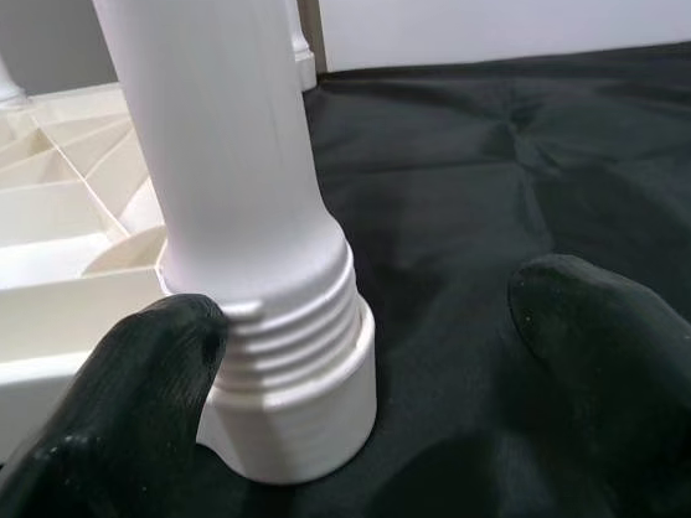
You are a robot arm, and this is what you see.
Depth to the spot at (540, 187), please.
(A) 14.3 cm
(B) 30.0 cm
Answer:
B
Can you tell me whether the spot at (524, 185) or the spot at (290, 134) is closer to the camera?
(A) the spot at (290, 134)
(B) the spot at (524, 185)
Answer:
A
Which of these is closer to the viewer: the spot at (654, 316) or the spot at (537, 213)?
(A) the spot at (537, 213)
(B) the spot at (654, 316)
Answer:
B
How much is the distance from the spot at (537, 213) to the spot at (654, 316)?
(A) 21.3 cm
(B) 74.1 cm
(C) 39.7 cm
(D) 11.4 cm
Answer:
A
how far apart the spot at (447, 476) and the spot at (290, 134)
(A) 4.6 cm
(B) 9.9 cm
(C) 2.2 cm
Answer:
B
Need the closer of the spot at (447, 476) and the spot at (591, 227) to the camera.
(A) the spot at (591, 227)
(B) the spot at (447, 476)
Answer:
B
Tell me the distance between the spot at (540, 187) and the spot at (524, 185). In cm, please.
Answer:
1.0 cm.
